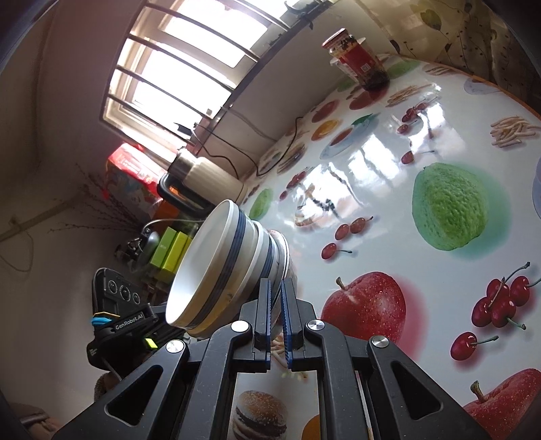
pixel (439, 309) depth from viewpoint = 10 centimeters
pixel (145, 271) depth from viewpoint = 94 centimeters
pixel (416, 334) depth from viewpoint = 10 centimeters
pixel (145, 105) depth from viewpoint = 65 centimeters
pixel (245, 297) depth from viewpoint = 13 centimeters
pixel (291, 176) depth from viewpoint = 40 centimeters
